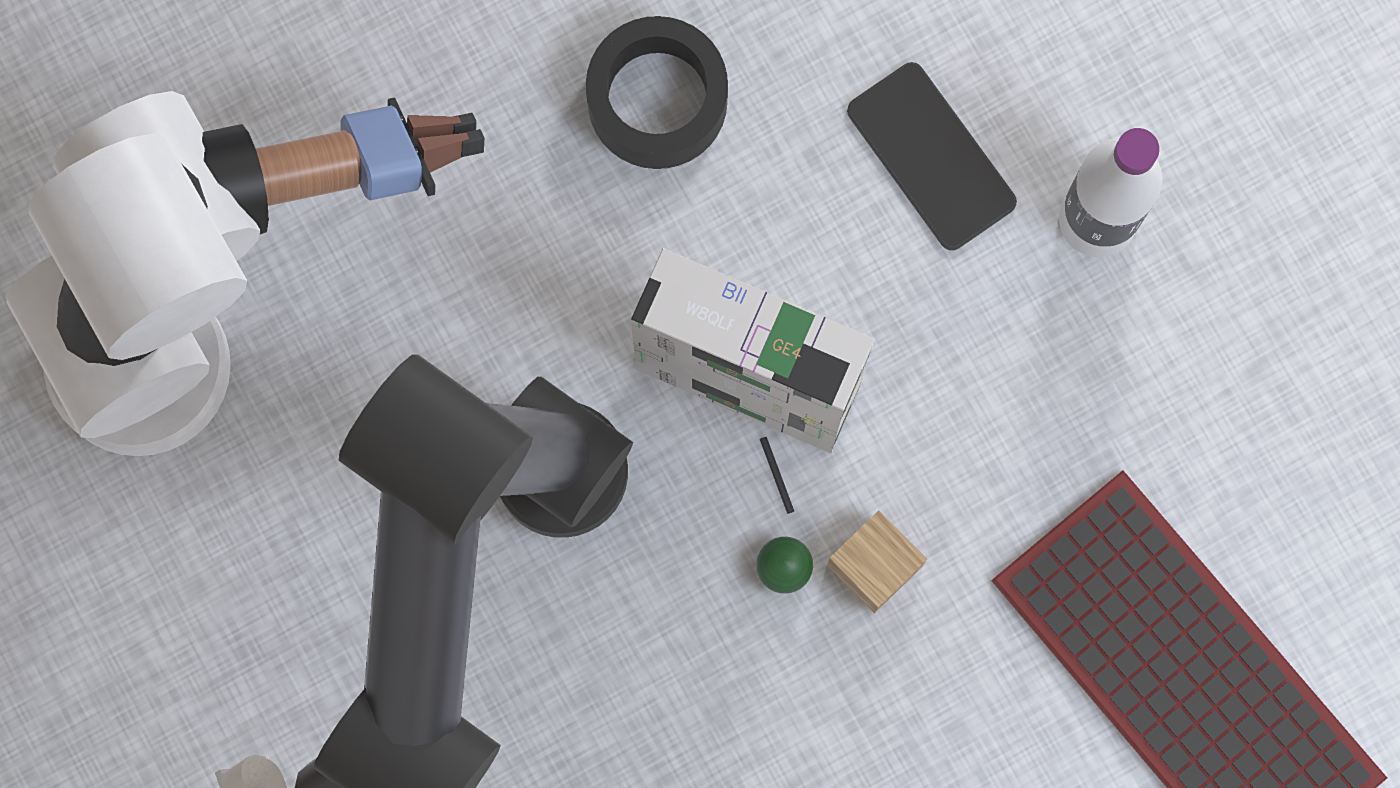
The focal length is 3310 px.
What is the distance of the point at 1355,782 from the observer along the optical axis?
8.049ft

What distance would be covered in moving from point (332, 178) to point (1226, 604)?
2.417ft

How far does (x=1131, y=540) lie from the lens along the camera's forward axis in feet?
8.153

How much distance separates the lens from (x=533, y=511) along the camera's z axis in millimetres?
2466

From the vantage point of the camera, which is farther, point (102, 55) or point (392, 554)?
point (102, 55)

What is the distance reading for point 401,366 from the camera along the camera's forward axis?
1887 mm

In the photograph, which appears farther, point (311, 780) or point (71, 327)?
point (71, 327)

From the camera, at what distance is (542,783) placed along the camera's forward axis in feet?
8.099

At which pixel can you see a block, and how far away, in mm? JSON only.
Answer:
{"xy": [876, 561], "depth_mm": 2445}

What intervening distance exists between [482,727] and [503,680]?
0.038 m

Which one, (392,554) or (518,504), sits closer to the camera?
(392,554)

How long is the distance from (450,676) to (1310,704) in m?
0.798

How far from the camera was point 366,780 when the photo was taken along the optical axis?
6.430ft

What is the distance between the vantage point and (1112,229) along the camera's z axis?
7.986 feet

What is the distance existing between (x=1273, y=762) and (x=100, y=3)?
1.067 meters

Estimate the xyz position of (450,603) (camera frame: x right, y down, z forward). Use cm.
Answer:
(-14.5, 12.2, 192.3)

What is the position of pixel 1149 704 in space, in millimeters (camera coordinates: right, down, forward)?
(335, 231, 2462)

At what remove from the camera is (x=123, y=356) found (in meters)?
2.218
